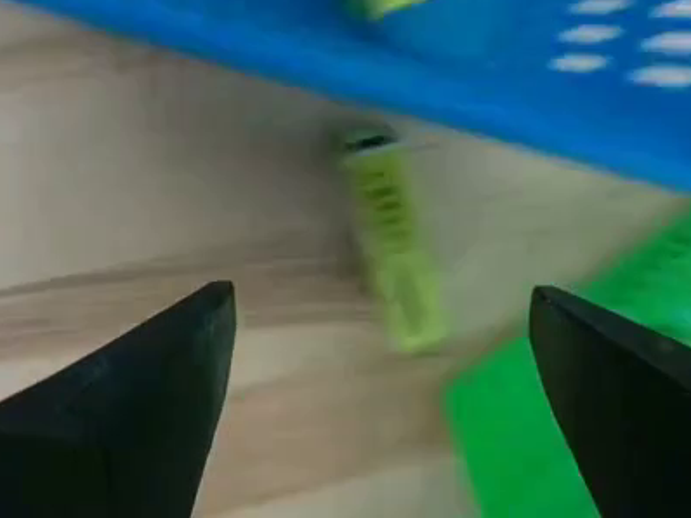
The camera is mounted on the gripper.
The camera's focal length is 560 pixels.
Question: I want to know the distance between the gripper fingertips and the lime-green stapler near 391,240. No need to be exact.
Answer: I'd put it at 5 cm.

